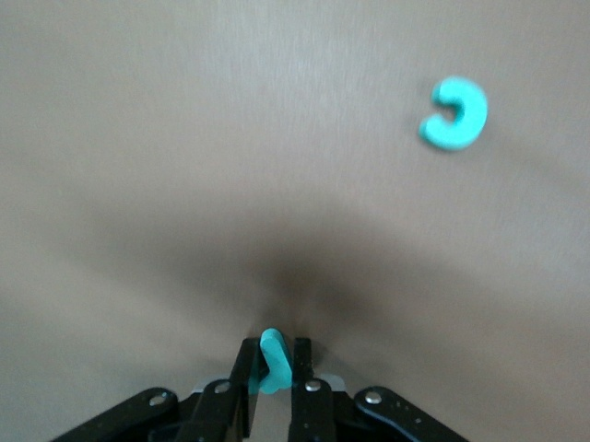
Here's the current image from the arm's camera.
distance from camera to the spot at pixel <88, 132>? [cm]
14.2 cm.
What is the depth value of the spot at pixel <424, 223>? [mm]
149 mm.
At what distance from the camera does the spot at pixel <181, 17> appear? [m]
0.135 m.
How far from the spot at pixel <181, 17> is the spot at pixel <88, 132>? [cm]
5.8 cm.
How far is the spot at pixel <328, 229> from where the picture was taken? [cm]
15.0 cm.
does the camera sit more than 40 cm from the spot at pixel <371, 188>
No.
